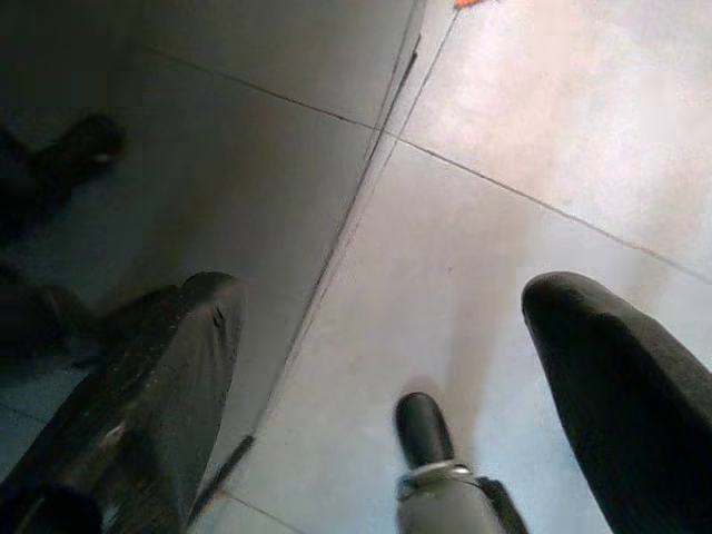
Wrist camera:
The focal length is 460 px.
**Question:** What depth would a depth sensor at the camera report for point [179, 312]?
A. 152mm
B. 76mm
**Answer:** B.

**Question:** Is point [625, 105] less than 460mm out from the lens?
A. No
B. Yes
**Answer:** A.

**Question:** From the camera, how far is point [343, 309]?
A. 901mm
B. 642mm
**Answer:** B.

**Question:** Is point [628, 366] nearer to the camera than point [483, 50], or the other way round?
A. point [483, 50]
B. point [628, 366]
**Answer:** B.

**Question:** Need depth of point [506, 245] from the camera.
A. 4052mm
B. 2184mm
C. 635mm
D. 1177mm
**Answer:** C.

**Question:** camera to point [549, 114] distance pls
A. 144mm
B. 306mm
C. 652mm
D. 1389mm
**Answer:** C.

